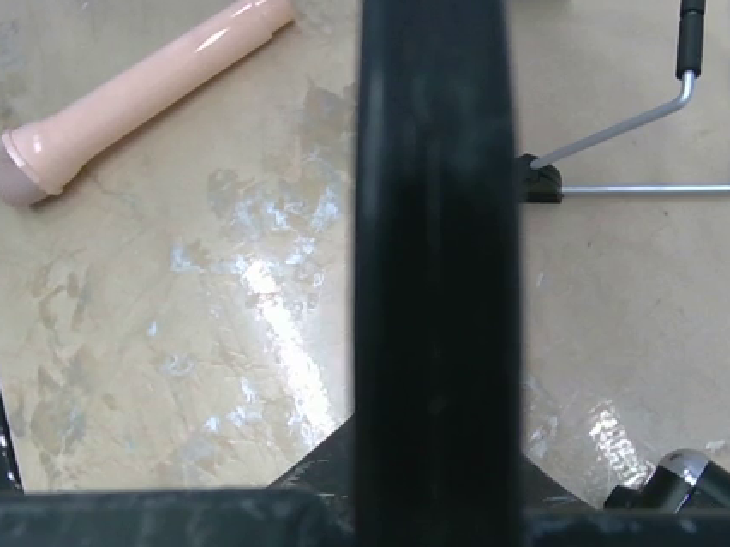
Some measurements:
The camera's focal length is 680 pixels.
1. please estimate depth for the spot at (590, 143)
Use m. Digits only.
0.330
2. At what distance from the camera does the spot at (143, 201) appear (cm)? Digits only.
46.6
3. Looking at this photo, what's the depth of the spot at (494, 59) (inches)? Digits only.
2.1
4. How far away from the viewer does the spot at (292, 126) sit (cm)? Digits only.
45.1
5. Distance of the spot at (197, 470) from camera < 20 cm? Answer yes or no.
no
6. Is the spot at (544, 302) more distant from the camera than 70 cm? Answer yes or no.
no
